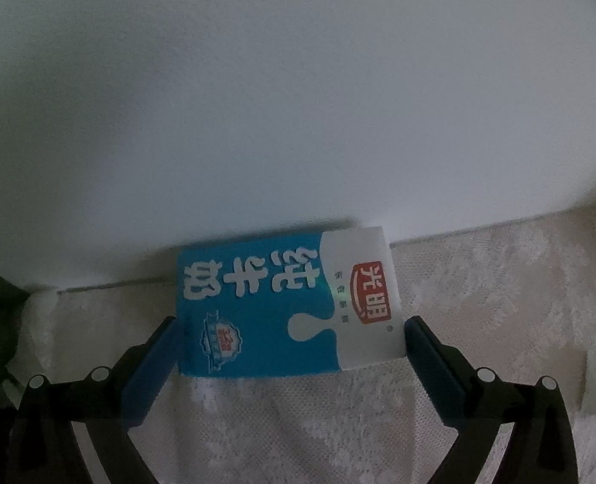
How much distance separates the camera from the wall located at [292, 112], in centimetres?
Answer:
7.0 cm
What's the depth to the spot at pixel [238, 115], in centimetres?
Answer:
6.8 cm
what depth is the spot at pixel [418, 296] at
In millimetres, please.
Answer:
141 mm
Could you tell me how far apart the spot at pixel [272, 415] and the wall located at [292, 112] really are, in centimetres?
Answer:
14.4 cm
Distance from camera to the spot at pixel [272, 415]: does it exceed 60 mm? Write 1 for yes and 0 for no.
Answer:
1
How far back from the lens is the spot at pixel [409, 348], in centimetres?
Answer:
9.9 cm
